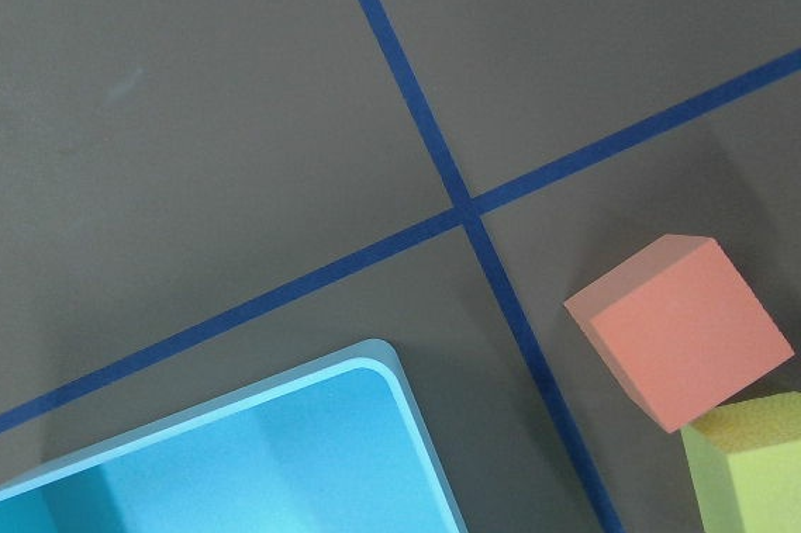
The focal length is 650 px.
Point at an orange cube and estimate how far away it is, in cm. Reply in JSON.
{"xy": [675, 319], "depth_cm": 28.2}
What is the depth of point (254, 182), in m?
0.359
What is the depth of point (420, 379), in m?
0.355
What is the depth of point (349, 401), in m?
0.357
